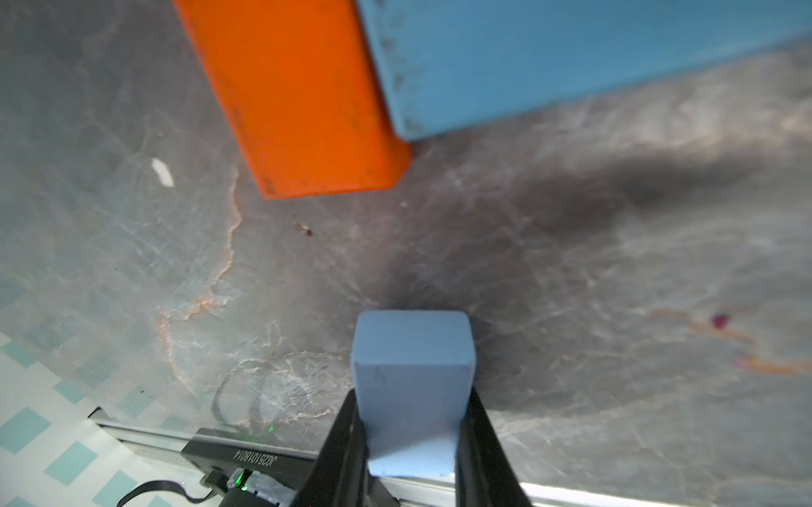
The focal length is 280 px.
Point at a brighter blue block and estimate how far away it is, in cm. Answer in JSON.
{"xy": [412, 360], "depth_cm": 6.6}
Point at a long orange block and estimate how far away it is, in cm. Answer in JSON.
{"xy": [283, 55], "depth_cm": 4.0}
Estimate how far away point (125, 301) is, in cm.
13.4
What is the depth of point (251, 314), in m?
0.106
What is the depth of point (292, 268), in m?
0.085
